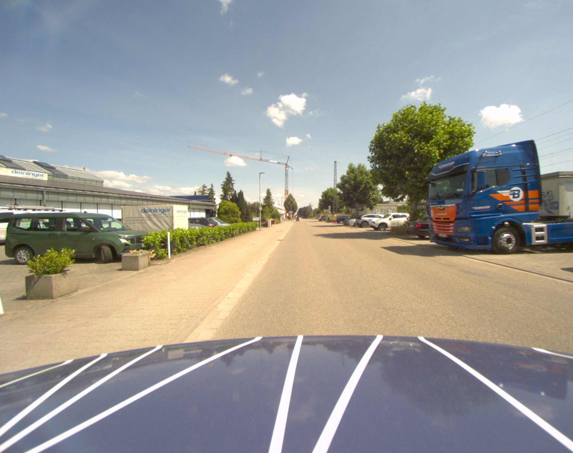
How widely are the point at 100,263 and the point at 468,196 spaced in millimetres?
12661

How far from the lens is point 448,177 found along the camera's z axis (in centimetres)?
837

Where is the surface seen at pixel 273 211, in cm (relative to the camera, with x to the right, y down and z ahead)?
(-289, -386, 5775)

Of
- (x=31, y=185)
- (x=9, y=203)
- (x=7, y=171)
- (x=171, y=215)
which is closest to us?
(x=171, y=215)

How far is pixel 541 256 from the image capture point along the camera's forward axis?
7.60m

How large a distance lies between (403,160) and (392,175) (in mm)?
1393

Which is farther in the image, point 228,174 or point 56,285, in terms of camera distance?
point 228,174

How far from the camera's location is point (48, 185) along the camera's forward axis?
18315mm

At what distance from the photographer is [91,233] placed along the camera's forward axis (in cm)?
836

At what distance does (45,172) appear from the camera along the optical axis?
2347cm

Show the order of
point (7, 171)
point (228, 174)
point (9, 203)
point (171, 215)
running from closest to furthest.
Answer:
point (171, 215) < point (9, 203) < point (7, 171) < point (228, 174)

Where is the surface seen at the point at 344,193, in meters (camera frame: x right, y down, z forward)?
(8.01, -4.51, 31.31)

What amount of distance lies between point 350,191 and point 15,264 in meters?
29.0

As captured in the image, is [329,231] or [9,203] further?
[329,231]

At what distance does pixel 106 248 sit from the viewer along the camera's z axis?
839 cm

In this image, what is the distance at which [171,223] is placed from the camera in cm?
1160

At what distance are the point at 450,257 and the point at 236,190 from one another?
31261 mm

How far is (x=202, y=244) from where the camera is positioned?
12.1m

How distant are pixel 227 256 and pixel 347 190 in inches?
944

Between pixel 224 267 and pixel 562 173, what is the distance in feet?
49.3

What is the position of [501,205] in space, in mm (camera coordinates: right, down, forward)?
(7257, -713, 7420)

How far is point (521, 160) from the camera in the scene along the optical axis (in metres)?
7.40

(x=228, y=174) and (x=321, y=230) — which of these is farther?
(x=228, y=174)
